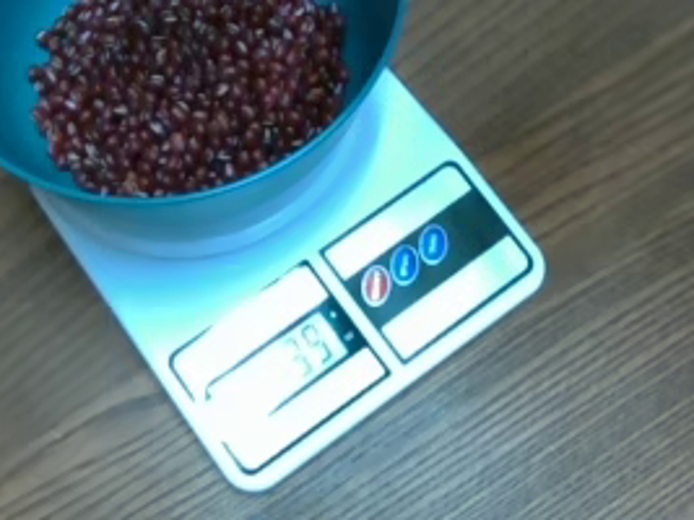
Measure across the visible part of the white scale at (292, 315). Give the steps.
True size ~ 15.1 cm
Edges: (138, 349), (447, 139)
Size in the image = sqrt((447 - 138)**2 + (349 - 139)**2) = 374 px
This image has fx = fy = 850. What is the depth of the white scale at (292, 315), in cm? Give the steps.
Distance from the camera = focal length * true size / size in the image = 850 * 15.1 / 374 = 34.3 cm
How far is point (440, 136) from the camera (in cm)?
34.8
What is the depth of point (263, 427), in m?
0.321
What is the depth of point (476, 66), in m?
0.383
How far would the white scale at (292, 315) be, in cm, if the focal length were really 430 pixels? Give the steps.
Distance from the camera = focal length * true size / size in the image = 430 * 15.1 / 374 = 17.4 cm
